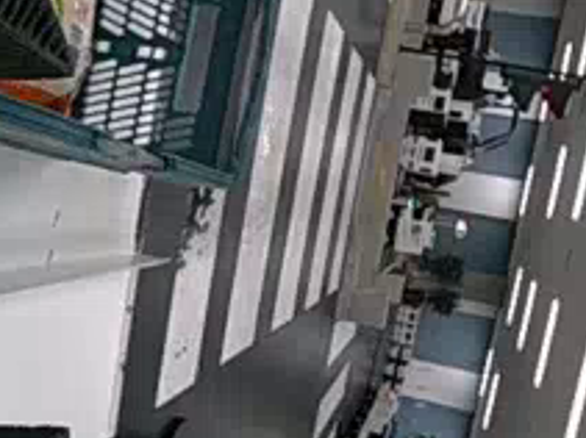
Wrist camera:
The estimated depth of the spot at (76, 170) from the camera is 55 cm.
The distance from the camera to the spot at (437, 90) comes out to 894 cm.
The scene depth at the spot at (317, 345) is 607 cm.
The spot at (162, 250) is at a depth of 241 cm.
